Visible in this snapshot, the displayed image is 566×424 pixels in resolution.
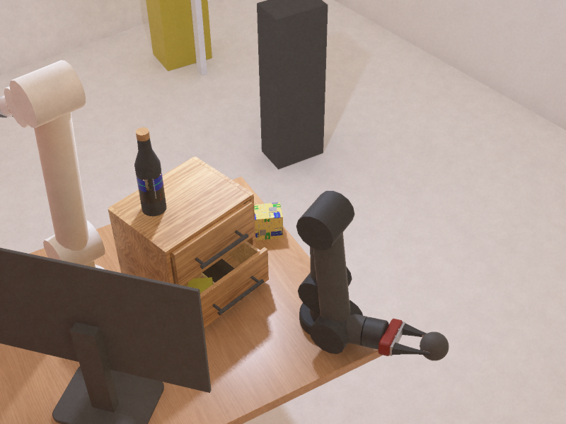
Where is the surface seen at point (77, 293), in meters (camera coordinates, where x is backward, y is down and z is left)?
(-1.600, 0.163, 0.410)

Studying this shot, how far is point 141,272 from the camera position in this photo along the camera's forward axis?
200.0 centimetres

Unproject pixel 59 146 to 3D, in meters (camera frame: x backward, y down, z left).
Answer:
(-1.695, -0.138, 0.474)

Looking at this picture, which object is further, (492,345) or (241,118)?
(241,118)

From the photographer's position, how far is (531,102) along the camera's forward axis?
4113 millimetres

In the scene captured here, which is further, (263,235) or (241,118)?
(241,118)

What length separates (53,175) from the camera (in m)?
1.756

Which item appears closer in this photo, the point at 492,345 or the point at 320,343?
the point at 320,343

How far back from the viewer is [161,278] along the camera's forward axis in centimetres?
192.6

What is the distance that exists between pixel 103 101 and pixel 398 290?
6.433 ft

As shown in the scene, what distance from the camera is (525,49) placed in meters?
3.998

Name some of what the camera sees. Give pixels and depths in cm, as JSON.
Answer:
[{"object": "monitor", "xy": [104, 334], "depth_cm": 166.9}, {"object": "ball", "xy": [434, 345], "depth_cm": 182.4}]

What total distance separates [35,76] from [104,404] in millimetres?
741

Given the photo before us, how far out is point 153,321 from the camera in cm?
159.0

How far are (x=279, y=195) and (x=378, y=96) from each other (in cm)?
95.6

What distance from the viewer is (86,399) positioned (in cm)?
184.4

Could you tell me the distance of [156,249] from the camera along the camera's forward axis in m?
1.863

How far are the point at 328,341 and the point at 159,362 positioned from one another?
43.1 centimetres
